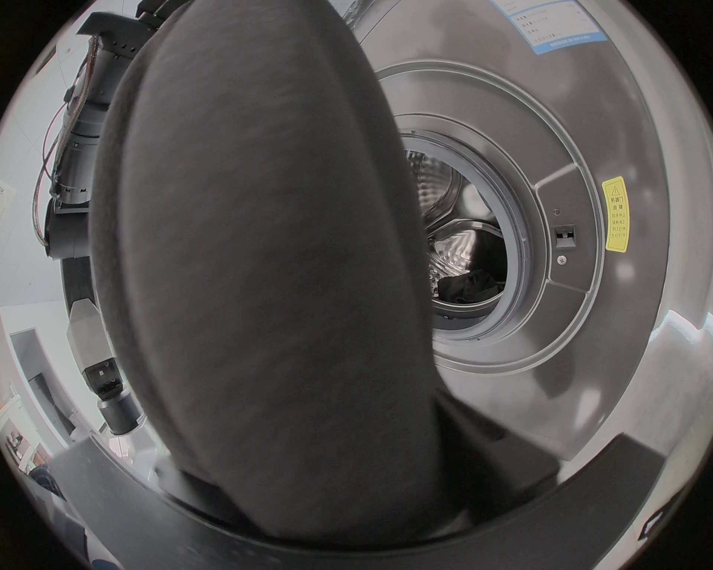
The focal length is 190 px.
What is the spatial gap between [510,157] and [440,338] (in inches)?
11.28

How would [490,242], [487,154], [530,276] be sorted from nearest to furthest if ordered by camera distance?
[487,154]
[530,276]
[490,242]

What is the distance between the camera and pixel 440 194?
0.447 metres

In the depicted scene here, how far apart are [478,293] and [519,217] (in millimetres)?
302

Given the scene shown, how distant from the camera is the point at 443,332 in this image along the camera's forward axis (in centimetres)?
30.7

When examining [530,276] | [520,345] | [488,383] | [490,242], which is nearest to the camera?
[530,276]

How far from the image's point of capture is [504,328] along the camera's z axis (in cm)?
20.1

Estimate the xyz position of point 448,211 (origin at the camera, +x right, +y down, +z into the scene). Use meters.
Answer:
(0.238, -0.195, 0.461)

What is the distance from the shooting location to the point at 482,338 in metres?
0.237

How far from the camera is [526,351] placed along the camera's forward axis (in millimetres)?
184

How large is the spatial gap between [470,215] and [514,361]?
359 mm

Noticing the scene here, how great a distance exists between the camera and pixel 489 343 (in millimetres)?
231

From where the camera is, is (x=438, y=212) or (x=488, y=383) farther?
(x=438, y=212)

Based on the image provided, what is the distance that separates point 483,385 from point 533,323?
0.171m

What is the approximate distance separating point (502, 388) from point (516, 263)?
216 millimetres

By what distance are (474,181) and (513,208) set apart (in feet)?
0.138

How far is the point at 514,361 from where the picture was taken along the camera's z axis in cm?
20.4

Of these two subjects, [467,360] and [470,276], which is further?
[470,276]

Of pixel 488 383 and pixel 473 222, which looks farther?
pixel 473 222

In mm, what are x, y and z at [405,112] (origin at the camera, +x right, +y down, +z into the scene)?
(49, -176, 153)

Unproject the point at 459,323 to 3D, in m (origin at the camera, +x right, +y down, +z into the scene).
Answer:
(0.174, 0.065, 0.301)

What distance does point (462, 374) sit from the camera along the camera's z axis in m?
0.309

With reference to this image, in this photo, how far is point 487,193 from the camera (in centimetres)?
14.1
